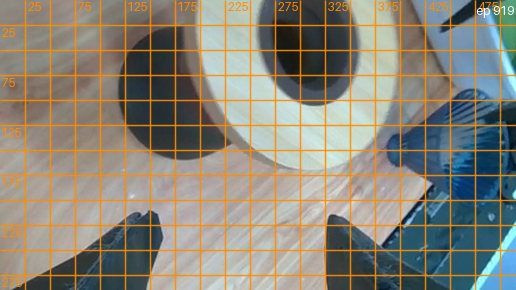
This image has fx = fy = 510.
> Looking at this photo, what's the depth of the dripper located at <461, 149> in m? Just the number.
0.435
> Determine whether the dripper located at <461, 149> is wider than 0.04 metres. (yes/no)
Yes
